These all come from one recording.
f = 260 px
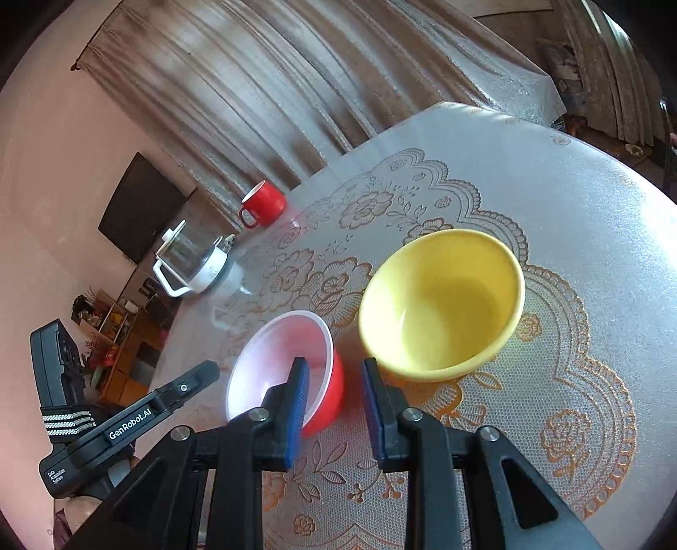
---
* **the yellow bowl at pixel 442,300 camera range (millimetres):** 194
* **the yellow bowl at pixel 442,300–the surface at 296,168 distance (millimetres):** 1634
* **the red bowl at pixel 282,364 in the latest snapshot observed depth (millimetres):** 238
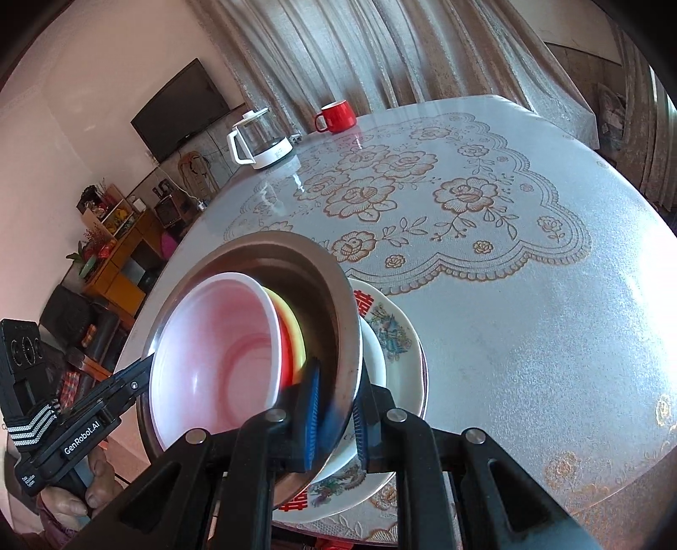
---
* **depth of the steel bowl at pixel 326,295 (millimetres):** 123
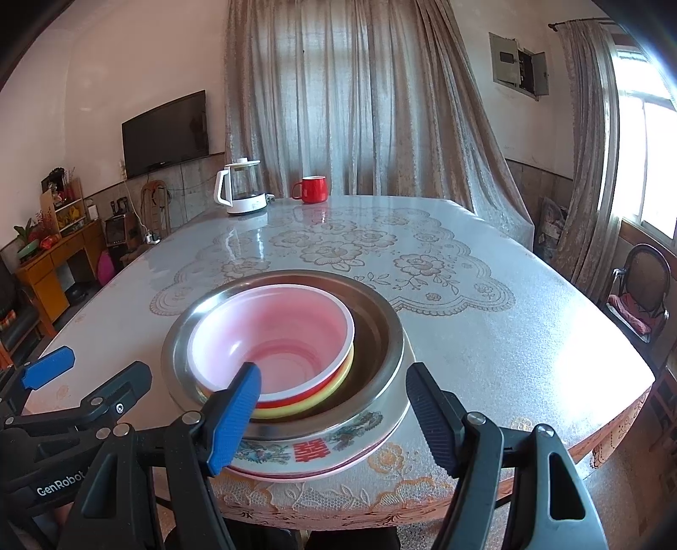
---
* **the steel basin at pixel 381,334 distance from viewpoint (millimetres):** 182
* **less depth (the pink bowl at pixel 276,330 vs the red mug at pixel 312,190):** pink bowl
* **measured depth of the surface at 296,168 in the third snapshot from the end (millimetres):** 1553
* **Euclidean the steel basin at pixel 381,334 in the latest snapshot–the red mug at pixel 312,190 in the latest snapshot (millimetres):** 735
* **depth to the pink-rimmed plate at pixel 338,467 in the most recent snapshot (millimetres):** 129
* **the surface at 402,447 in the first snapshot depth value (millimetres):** 68
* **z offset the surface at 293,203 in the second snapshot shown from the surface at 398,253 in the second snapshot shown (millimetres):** 180
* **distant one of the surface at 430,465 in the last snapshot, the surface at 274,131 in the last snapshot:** surface at 274,131 in the last snapshot
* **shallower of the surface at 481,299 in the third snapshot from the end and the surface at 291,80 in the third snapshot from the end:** surface at 481,299 in the third snapshot from the end
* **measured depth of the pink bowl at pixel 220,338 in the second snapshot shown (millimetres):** 163
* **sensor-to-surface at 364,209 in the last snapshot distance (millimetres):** 757
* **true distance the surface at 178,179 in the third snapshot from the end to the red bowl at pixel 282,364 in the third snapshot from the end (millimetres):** 2001
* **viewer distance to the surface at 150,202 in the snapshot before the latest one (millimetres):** 2304
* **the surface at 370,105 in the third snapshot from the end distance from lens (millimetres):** 1294
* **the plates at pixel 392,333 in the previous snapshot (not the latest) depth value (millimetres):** 170
